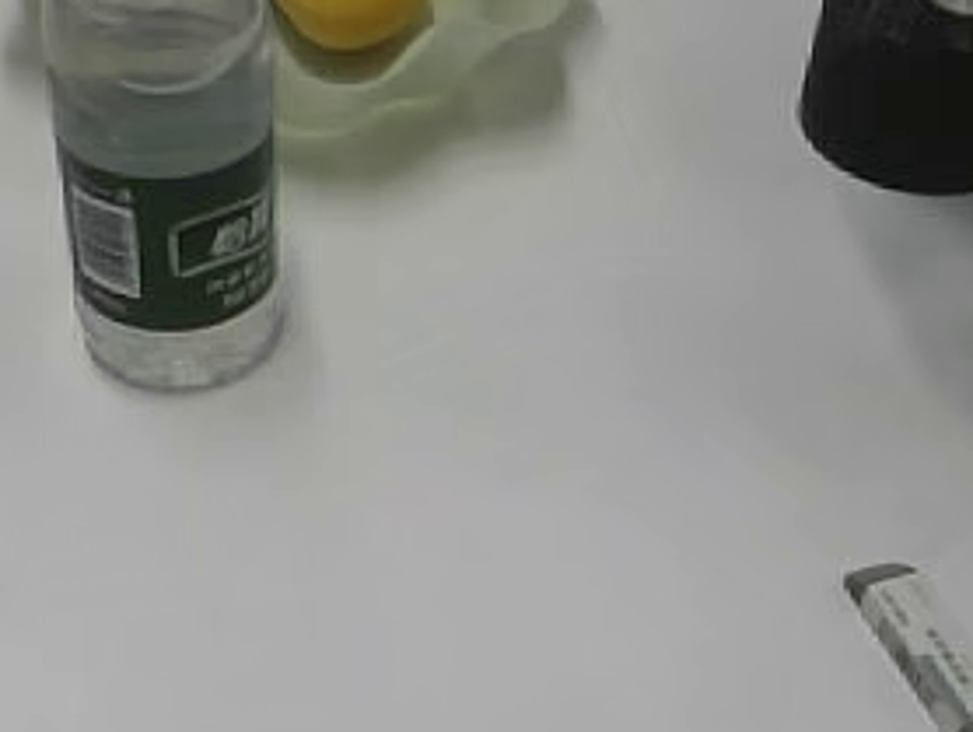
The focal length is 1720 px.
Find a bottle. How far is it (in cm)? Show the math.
Pixel: (155, 8)
Edges: (52, 70), (272, 61)
Apparent size = √((272 - 52)² + (70 - 61)²) = 220 px
True size ≈ 5.4 cm
Distance from the camera = focal length · true size / apparent size = 1720 · 5.4 / 220 = 42.2 cm
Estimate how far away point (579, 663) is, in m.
0.428
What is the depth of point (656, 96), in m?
0.593
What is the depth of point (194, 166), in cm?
43.0
